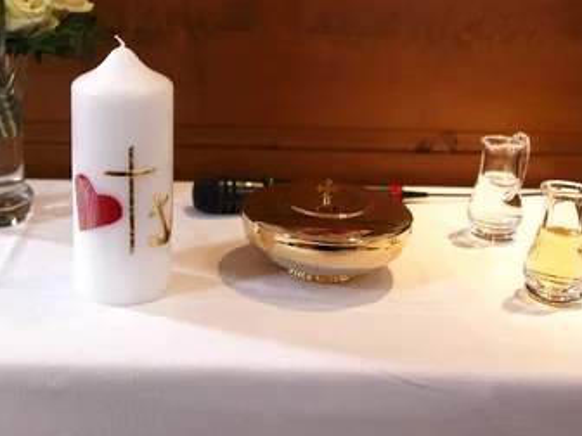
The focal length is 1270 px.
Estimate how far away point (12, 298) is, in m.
1.063
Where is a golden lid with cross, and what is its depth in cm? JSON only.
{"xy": [326, 227], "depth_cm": 108.0}
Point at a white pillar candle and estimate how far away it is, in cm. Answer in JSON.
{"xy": [122, 182], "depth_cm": 103.4}
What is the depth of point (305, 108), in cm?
139.2
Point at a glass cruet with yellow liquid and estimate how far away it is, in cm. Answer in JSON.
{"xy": [567, 239], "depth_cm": 106.4}
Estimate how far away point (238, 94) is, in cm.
138.9
